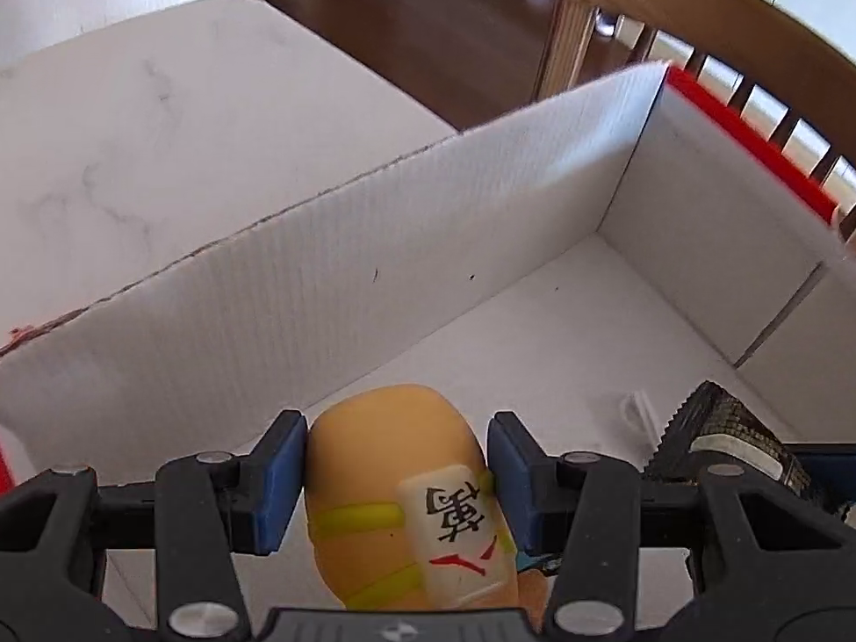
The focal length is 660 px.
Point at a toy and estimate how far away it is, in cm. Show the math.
Location: (405, 475)
Edges: (306, 510), (492, 492)
Size in pixels = sqrt((492 - 306)^2 + (510 - 492)^2) = 187 px
Physical size: about 3.9 cm
Depth = focal length * physical size / size in pixels = 660 * 3.9 / 187 = 13.8 cm
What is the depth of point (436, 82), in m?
1.672
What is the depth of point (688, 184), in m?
0.263
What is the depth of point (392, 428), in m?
0.134
